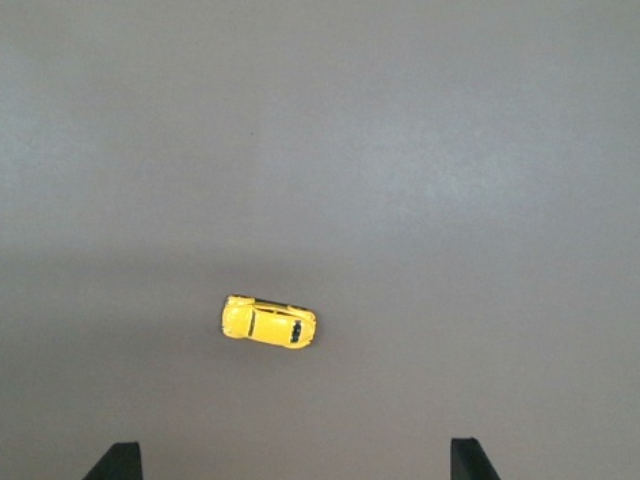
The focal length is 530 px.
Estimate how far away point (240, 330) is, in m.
0.586
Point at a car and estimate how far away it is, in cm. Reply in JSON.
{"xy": [269, 323], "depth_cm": 57.7}
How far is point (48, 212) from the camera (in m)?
0.604
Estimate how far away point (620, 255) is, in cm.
59.7
